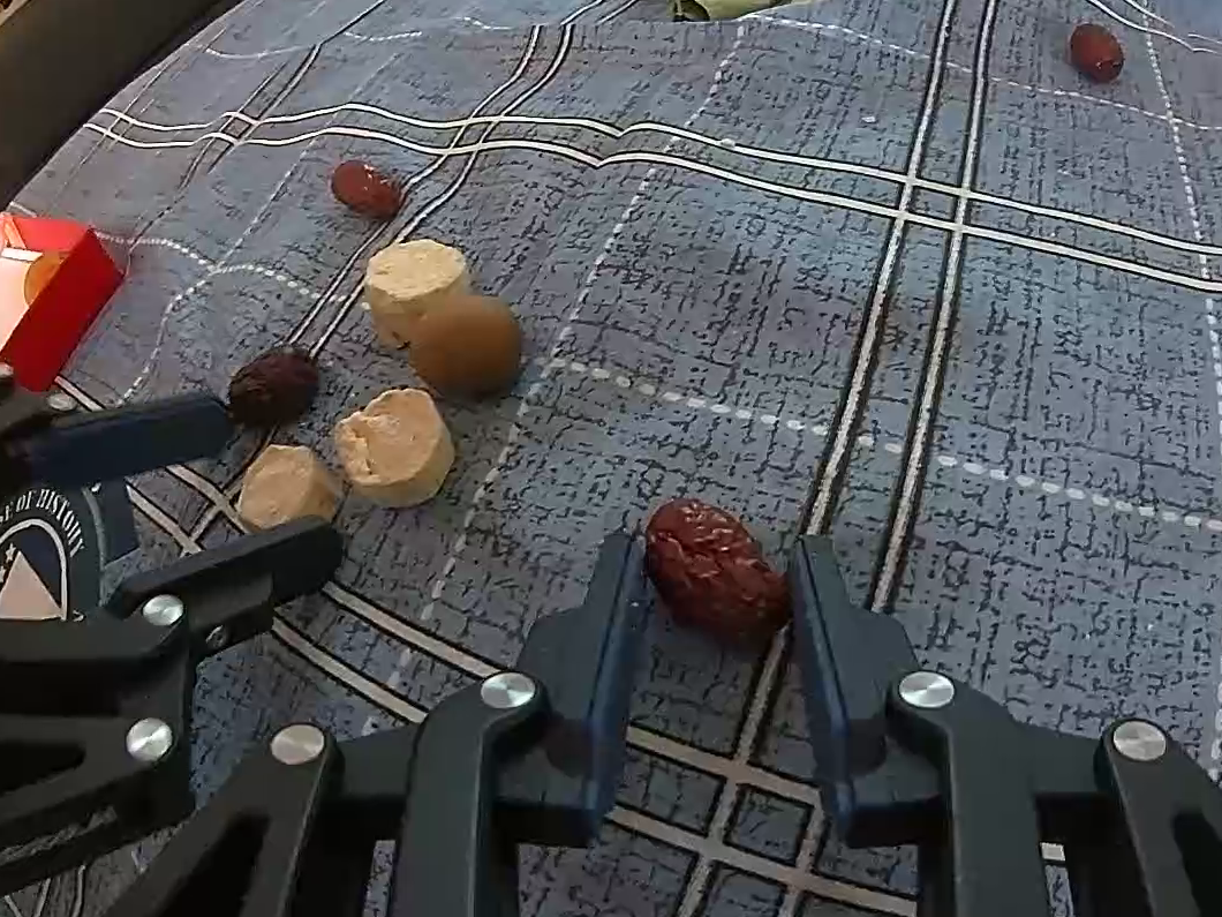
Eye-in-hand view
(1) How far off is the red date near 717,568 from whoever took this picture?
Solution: Roughly 11.3 centimetres from the viewpoint.
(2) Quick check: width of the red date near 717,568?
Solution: That'd be about 1.9 centimetres.
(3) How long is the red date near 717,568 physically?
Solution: About 3.0 centimetres, I think.
